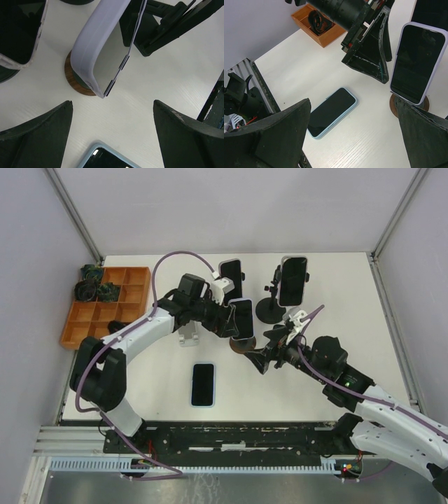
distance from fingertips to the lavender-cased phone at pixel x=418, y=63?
167 mm.
